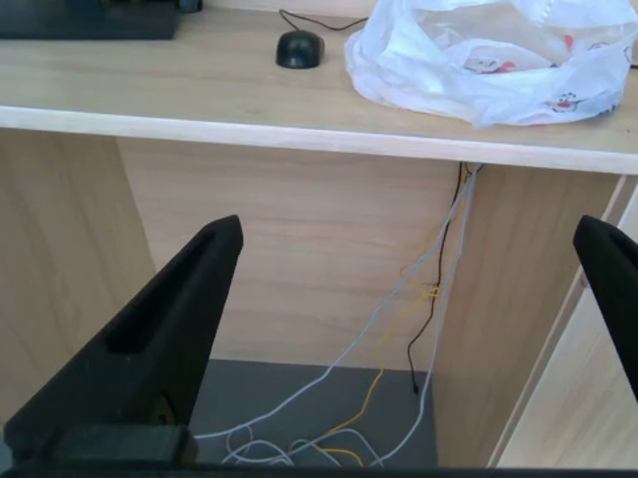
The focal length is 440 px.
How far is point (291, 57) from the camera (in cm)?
49.7
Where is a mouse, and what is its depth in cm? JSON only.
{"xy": [302, 44], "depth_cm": 49.6}
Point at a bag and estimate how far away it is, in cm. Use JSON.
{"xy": [488, 61], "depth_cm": 49.3}
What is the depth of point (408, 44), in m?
0.330
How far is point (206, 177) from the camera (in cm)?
92.3
